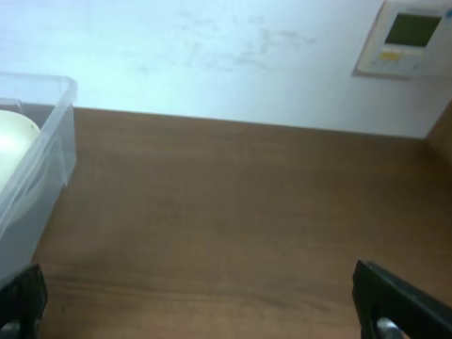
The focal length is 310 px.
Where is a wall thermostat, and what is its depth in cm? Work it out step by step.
Location: (407, 39)
Endpoints: (369, 36), (446, 43)
Size in pixels = √((446 − 369)² + (43 − 36)²) = 77 px
True size ≈ 14.2 cm
Depth = focal length × true size / size in pixels = 310 × 14.2 / 77 = 57.2 cm
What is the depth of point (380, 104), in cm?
64.0
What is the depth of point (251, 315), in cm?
33.6
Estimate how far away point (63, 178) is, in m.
0.458
